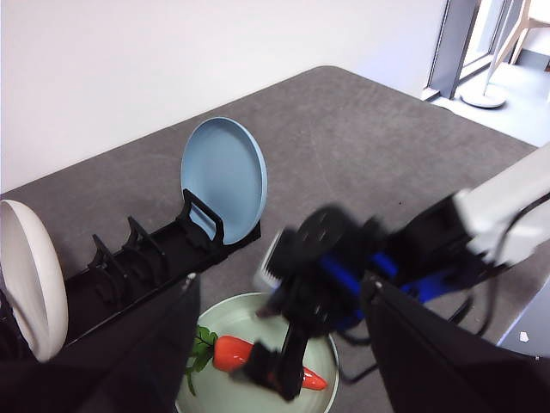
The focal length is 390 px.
The green plate located at (x=232, y=317) is at a depth of 541 mm.
The carrot located at (x=229, y=352) is at a depth of 481 mm.
The lateral correction needed for the carrot located at (x=229, y=352) is to the left.
The TCP must translate sideways to align with the green plate located at (x=232, y=317), by 68 mm left.
The vertical component of the green plate located at (x=232, y=317)'s offset from the gripper axis, in the wrist image, is 261 mm down.
In the gripper's frame, the carrot located at (x=229, y=352) sits relative to its pointing line, up or down, at 264 mm down.
